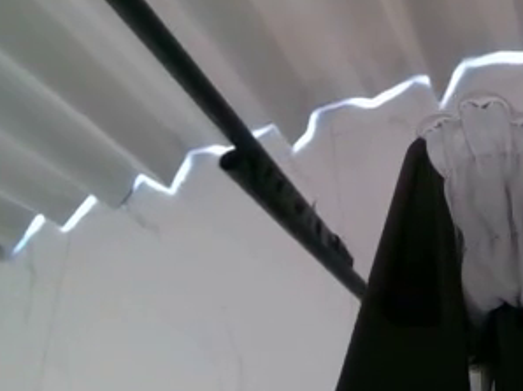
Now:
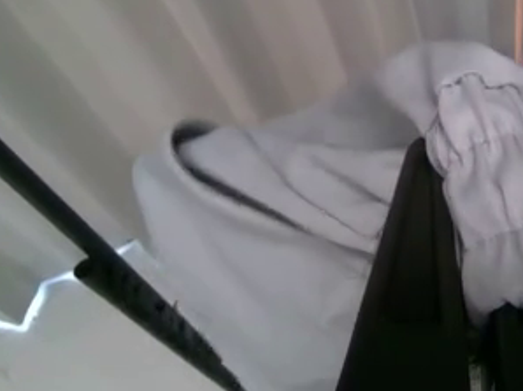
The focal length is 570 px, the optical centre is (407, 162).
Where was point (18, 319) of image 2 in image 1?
[168, 182]
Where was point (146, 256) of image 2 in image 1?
[281, 141]
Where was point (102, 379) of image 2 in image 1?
[236, 250]
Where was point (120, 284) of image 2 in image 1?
[263, 180]
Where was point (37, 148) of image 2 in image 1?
[192, 22]
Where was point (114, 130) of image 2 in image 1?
[263, 11]
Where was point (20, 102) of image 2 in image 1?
out of view
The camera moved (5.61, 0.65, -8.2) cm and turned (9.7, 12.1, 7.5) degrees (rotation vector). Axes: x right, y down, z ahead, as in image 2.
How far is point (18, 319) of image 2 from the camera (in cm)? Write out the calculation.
Match in image 1: (168, 182)
Lens distortion: too large to triangulate
Depth: about 144.6 cm
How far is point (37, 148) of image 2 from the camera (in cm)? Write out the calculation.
Match in image 1: (192, 22)
Lens distortion: too large to triangulate
Depth: about 118.6 cm
